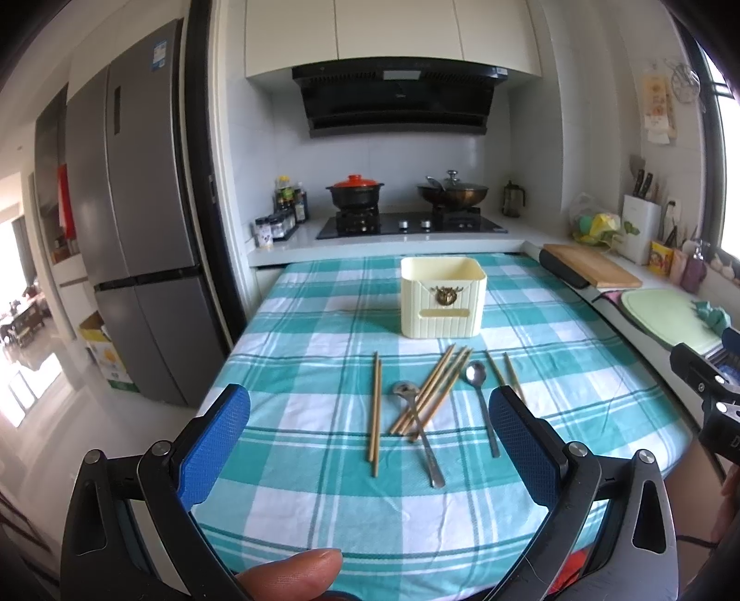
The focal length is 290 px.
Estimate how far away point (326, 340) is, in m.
0.567
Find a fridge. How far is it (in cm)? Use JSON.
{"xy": [144, 259], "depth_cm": 89.7}
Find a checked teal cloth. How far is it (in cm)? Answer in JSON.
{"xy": [296, 487], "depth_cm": 28.8}
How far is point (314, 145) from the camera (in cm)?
127.9
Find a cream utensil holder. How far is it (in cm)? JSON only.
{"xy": [443, 291], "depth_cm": 49.4}
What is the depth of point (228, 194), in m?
0.797
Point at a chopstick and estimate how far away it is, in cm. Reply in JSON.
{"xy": [404, 420], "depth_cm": 37.6}
